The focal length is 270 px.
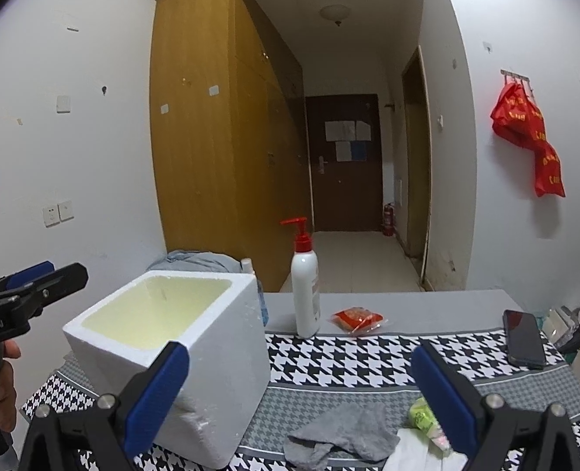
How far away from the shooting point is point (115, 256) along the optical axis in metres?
1.250

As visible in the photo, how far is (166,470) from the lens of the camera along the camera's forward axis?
187 mm

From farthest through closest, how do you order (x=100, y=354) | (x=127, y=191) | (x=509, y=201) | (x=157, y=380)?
(x=127, y=191) > (x=509, y=201) > (x=100, y=354) > (x=157, y=380)

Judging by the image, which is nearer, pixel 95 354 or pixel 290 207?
pixel 95 354

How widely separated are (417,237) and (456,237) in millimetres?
1324

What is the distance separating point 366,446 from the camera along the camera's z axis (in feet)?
0.671

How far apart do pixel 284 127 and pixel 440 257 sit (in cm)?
188.7

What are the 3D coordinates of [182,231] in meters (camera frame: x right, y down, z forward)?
(-0.699, -0.041, 1.646)

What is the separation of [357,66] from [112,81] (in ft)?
11.042

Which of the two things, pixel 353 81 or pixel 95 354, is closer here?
pixel 95 354

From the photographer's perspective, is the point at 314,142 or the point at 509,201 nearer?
the point at 509,201

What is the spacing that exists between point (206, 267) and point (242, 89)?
1.122 meters

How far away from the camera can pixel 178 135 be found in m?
1.474

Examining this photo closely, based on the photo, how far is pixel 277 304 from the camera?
55.7cm

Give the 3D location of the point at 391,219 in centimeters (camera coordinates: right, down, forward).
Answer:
(143.6, -24.6, 361.9)

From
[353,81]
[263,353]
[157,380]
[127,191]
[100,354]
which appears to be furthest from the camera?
[353,81]

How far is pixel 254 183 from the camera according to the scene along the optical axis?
1.780 m

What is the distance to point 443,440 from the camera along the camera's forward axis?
0.589ft

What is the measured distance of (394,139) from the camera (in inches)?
129.17

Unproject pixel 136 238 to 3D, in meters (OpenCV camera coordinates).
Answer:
(-0.920, -0.008, 1.420)

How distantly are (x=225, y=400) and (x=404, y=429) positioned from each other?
0.203 metres

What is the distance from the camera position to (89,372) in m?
0.202

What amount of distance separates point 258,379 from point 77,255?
3.970ft
